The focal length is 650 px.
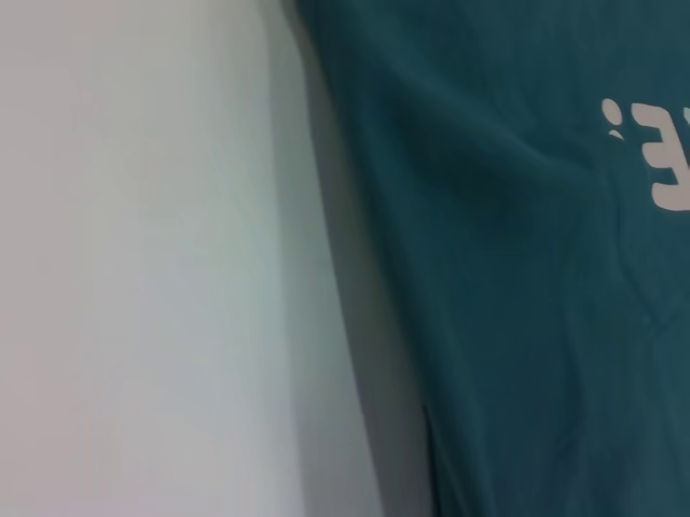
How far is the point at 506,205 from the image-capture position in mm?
242

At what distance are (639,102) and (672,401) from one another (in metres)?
0.144

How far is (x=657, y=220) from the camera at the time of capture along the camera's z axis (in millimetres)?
300

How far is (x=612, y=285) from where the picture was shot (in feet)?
0.878

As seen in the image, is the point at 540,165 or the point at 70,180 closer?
the point at 70,180

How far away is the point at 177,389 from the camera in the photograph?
18.3 centimetres

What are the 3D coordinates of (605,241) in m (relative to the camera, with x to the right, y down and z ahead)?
(0.107, -0.009, 0.266)

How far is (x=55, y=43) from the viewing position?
0.649 ft

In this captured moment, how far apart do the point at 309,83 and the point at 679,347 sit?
0.629 ft

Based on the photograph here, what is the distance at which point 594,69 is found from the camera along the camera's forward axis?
31.1cm

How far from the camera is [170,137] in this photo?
206 mm

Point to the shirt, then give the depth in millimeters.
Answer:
(518, 270), 243 millimeters

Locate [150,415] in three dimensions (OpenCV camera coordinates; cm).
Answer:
(-5.0, 4.1, 17.8)

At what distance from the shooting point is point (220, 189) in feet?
0.682

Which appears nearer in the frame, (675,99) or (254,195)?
(254,195)

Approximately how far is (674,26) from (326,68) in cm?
23.2

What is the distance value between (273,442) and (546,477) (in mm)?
102

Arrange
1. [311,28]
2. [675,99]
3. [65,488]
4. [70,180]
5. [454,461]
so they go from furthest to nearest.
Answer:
1. [675,99]
2. [311,28]
3. [454,461]
4. [70,180]
5. [65,488]
